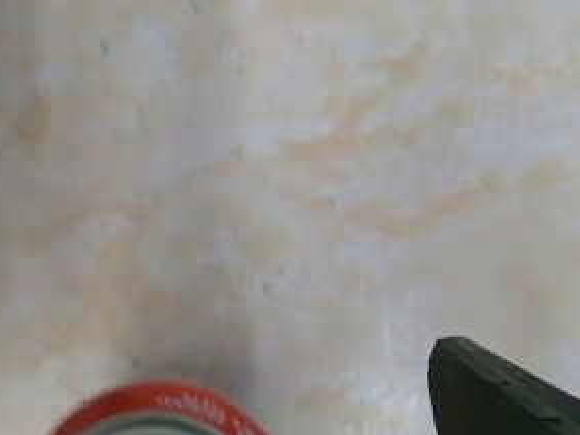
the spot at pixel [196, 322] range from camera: 0.29 meters
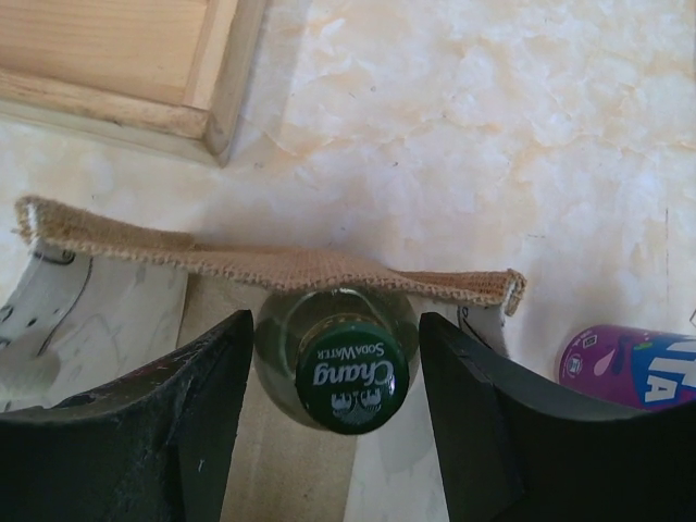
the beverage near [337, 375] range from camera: 0.09 meters
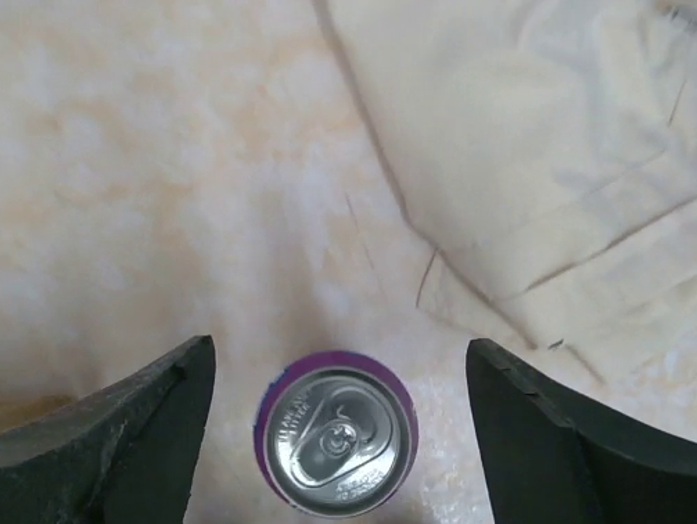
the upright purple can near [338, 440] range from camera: 0.20 meters
